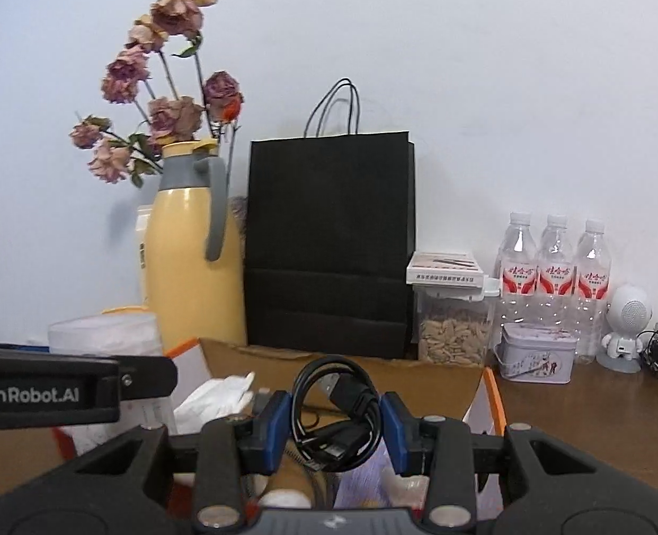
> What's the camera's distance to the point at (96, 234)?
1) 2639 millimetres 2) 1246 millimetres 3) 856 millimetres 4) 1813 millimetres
3
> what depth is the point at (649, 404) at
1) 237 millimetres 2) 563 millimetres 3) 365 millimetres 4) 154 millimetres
3
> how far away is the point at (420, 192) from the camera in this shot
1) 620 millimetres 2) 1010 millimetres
1
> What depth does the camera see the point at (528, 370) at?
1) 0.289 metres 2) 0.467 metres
2
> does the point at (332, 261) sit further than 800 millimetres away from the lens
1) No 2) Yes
1
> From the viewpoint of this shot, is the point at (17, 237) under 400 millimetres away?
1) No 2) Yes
1
